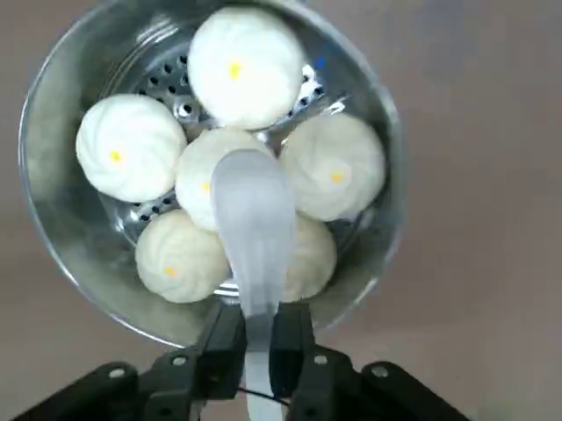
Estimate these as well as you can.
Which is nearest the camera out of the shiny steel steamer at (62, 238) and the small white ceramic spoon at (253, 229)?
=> The small white ceramic spoon
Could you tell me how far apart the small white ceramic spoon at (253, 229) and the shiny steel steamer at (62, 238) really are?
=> About 17.2 centimeters
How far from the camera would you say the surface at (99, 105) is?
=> About 23.3 centimeters
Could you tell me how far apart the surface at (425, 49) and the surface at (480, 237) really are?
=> About 23.9 centimeters
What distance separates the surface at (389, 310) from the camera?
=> About 47.6 centimeters
